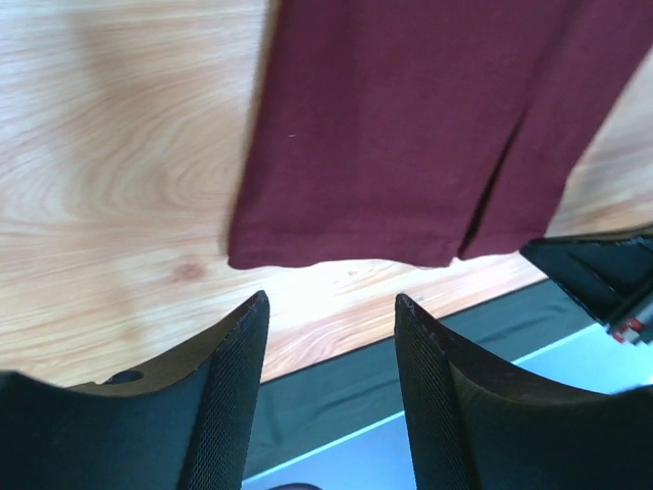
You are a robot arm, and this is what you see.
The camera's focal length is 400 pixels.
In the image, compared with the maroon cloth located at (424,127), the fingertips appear lower.
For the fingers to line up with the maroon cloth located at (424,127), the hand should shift 49 mm right.
